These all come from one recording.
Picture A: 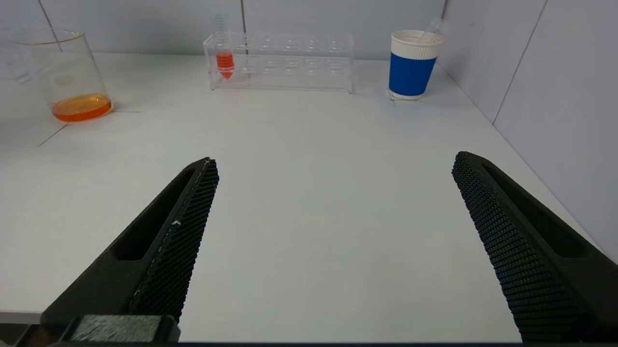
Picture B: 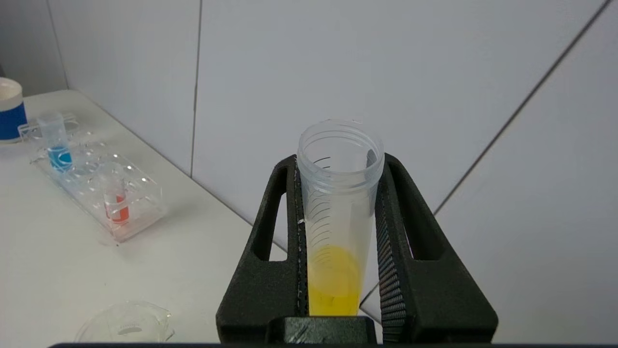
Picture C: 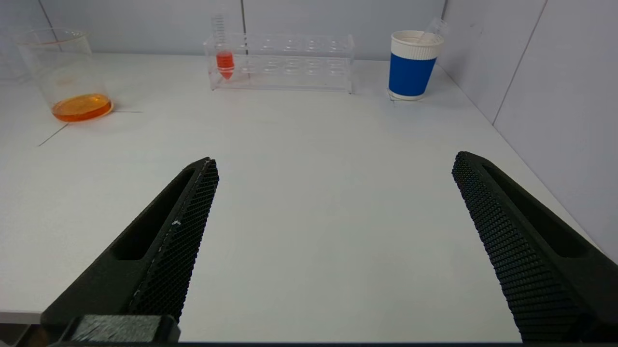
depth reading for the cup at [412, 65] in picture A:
0.46 metres.
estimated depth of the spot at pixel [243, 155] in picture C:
0.38 metres.
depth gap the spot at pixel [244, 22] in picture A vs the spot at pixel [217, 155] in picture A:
0.26 metres.
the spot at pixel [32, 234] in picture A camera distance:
0.27 metres.
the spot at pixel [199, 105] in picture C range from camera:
0.48 metres.
